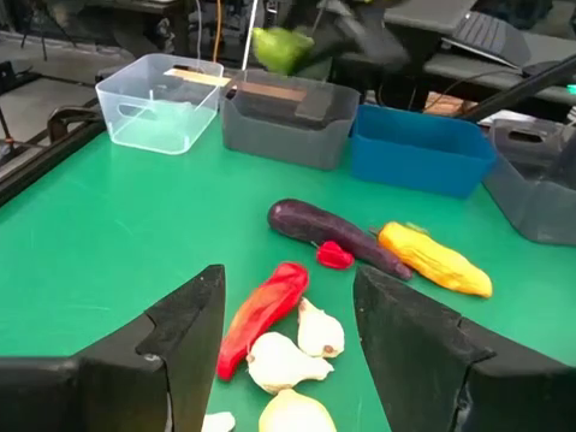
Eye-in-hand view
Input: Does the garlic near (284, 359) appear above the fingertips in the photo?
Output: no
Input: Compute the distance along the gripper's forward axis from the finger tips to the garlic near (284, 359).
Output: ~13.7 centimeters
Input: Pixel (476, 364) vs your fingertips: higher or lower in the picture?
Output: lower
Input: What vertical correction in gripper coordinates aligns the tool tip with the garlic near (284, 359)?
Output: down by 13.9 centimeters
